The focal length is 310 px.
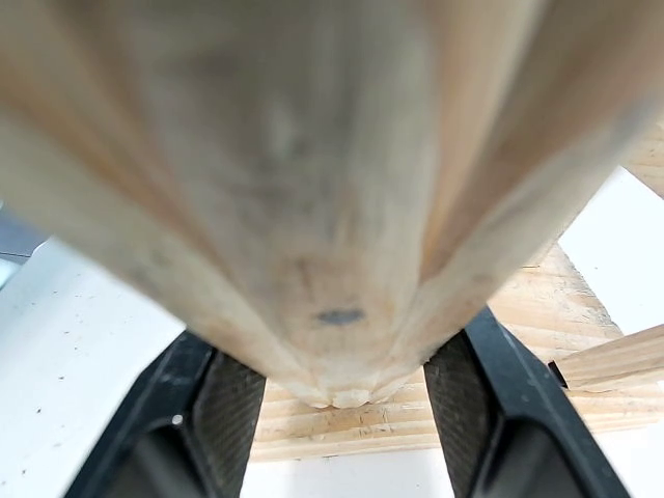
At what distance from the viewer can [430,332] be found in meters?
0.064

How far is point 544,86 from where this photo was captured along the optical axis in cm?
3.7

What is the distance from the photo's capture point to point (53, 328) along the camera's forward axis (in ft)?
0.616

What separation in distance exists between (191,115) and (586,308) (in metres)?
0.255

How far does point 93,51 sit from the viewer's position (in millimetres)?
32

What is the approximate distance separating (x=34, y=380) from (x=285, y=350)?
190 mm

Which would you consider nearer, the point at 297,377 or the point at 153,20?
the point at 153,20

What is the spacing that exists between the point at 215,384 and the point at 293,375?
0.019 metres

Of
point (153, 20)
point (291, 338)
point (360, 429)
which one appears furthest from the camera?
point (360, 429)

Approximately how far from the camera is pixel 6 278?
208 millimetres

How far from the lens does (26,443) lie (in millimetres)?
149

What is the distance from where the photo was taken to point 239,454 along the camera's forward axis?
7.1 cm

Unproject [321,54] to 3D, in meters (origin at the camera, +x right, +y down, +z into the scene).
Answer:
(-0.002, -0.021, 0.032)

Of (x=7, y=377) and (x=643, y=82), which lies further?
(x=7, y=377)

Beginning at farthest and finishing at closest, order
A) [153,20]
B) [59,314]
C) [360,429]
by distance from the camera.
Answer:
1. [59,314]
2. [360,429]
3. [153,20]

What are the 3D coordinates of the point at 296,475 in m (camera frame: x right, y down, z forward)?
(-0.016, 0.083, 0.121)

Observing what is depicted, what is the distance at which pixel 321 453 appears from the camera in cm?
12.4

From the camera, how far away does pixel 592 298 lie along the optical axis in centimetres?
22.3

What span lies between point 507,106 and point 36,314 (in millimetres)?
262

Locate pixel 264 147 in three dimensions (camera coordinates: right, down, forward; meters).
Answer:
(-0.009, -0.013, 0.038)

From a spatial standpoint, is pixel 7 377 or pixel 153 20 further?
pixel 7 377

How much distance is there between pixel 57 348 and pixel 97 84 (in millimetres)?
212

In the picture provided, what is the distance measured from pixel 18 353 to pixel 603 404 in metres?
0.314
